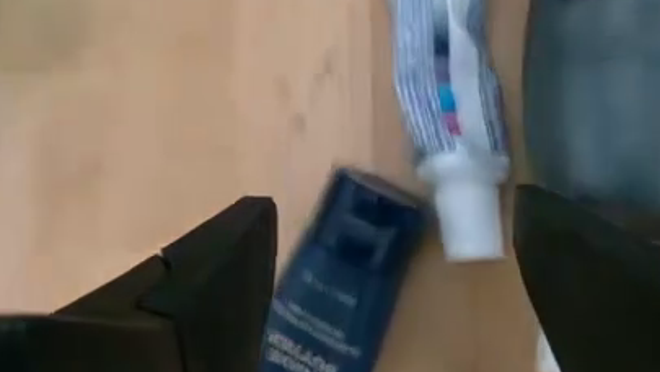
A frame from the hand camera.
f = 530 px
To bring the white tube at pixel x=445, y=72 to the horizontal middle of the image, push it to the left.
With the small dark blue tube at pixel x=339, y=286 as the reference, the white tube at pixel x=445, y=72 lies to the right in the picture.
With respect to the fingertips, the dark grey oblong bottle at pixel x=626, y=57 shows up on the right side of the frame.
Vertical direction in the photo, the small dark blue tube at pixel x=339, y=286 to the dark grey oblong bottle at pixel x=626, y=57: up.
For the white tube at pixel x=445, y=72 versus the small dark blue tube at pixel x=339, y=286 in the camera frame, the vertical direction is up.
